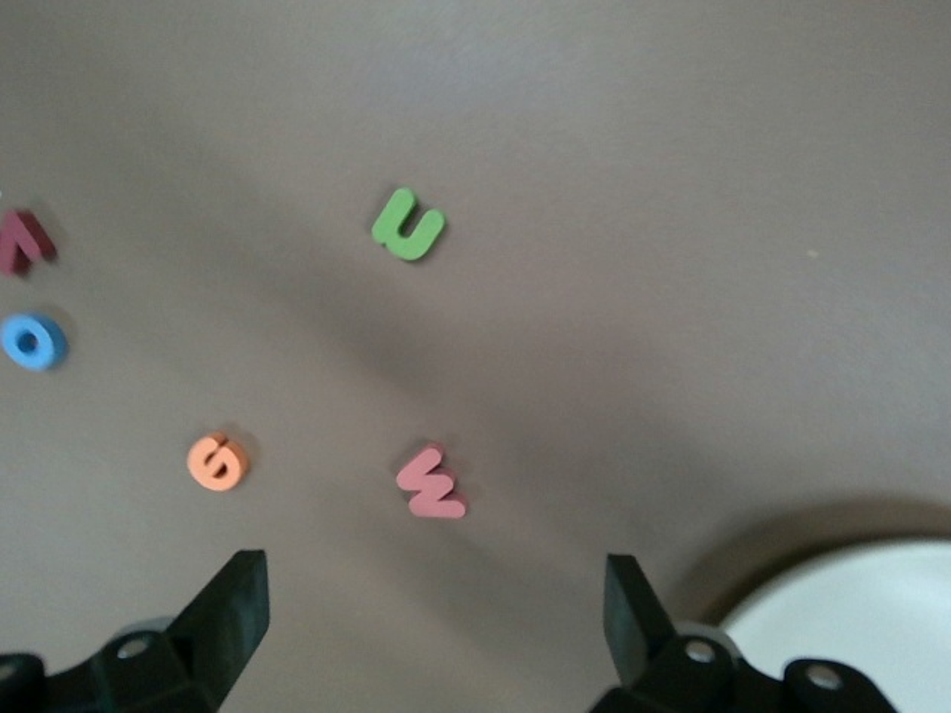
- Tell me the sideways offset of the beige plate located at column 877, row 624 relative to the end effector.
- About 0.193 metres right.
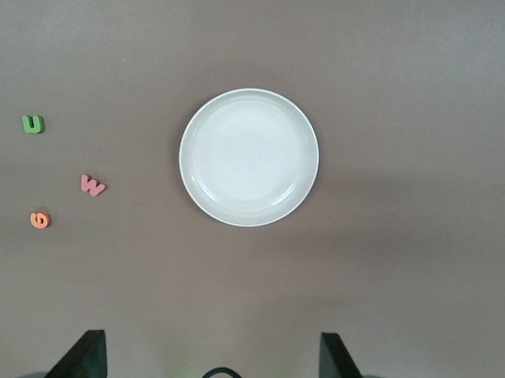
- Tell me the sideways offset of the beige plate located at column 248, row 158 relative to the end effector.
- About 0.027 metres right.
